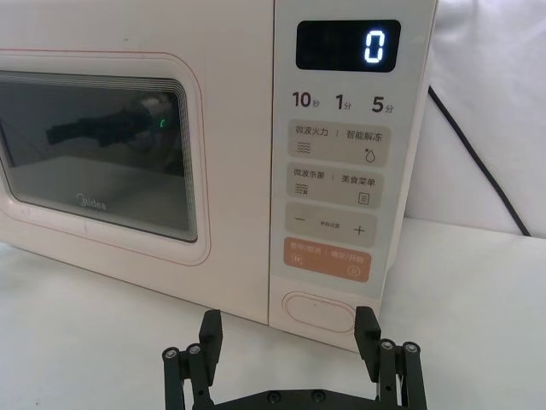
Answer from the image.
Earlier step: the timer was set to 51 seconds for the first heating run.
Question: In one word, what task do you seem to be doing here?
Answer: Microwaving

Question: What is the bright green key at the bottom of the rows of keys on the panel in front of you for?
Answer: That key is orange, not green.

Question: Report the depth value at the orange rectangular key located at [330, 259]. Answer in centimeters. Reply in plain English.
Answer: The orange rectangular key located at [330, 259] lies at roughly 22.4cm from the camera.

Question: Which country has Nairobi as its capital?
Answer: Kenya

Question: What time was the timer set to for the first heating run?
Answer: 51 seconds

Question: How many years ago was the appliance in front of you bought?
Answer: I can't tell its age from the photo.

